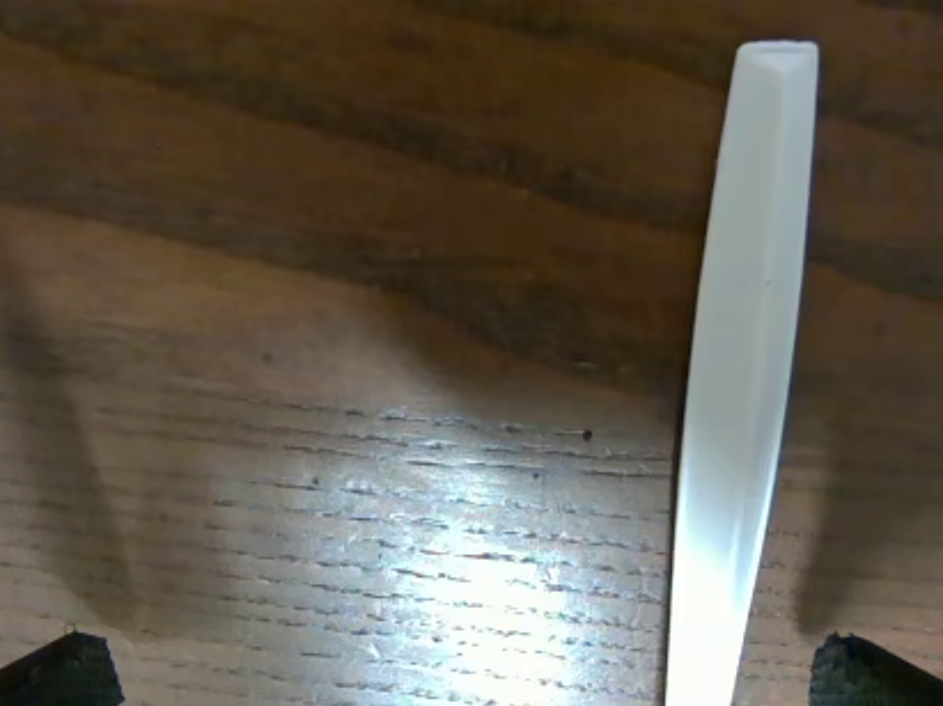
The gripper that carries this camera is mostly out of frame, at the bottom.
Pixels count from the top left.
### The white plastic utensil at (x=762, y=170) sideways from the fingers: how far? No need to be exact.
0.03 m to the right

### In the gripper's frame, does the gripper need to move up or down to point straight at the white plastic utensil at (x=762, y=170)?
up

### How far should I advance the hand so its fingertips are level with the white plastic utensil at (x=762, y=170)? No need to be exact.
approximately 0.01 m

